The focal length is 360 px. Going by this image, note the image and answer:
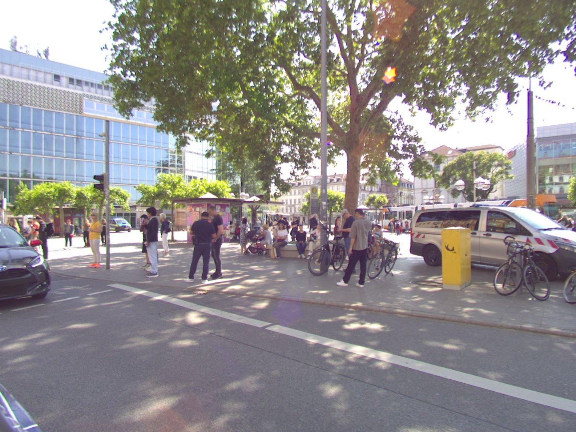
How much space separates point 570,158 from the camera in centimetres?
5116

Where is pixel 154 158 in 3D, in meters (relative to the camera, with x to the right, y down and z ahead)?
(-28.78, -12.01, 78.12)

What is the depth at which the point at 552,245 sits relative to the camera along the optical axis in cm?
868

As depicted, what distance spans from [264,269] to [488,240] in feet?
20.8

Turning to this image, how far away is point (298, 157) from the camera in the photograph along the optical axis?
1719 cm

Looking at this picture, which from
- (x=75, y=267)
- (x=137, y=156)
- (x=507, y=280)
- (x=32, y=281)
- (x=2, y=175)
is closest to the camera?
(x=32, y=281)

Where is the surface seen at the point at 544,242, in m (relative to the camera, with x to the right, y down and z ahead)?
(7.64, 0.78, 10.79)

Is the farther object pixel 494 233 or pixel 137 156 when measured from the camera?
pixel 137 156

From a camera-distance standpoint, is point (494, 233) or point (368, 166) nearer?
point (494, 233)

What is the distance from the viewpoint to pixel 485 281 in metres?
8.63

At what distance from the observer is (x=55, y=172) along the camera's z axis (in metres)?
66.4

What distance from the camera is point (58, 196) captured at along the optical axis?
121 feet

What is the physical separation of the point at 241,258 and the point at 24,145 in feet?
222

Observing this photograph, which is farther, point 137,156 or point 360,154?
point 137,156

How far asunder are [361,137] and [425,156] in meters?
2.77

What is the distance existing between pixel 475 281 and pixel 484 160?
56.6 meters

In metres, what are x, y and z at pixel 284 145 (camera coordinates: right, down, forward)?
(-0.15, -3.27, 17.30)

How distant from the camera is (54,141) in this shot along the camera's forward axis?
2602 inches

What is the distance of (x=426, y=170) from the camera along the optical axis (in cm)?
1385

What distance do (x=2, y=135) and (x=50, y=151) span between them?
704 centimetres

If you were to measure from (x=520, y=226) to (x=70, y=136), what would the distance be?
7610 cm

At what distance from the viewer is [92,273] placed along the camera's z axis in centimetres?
1007

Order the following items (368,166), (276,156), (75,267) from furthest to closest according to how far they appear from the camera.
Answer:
(368,166)
(276,156)
(75,267)
